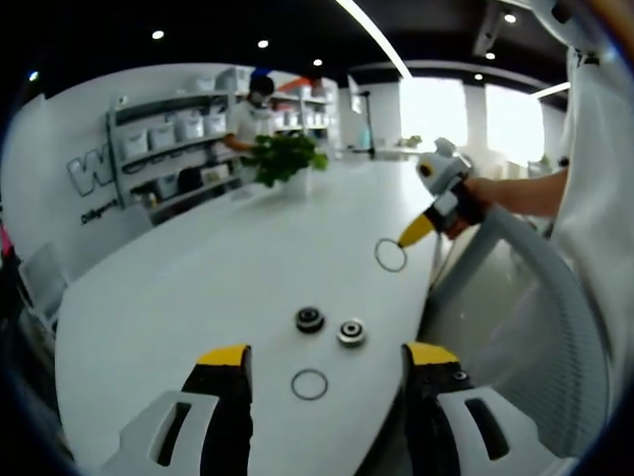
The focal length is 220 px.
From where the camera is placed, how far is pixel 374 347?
26.0 centimetres

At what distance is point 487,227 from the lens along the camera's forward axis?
0.235m

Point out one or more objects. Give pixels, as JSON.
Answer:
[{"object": "larger black ring", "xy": [391, 255]}, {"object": "small black rubber ring", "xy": [310, 382]}]

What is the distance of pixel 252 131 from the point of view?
56.45 inches

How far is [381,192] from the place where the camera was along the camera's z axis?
0.906m

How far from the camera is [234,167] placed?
9.279 ft

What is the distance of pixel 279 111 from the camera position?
319.5 centimetres

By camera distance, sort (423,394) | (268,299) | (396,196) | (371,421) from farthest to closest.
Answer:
(396,196) → (268,299) → (371,421) → (423,394)

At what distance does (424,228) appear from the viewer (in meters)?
0.244

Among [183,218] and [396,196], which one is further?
[183,218]

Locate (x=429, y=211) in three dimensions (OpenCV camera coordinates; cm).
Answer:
(14.3, -3.5, 24.8)

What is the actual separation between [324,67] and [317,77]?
1.301 ft

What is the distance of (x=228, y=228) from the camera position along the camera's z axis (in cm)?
72.4

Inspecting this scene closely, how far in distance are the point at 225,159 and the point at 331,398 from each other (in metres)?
3.231

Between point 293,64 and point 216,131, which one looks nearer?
point 216,131

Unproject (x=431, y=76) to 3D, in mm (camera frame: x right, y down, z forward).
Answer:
(2622, -3800, 3453)

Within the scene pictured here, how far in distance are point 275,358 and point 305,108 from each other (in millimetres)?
4137

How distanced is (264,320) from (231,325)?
0.060m
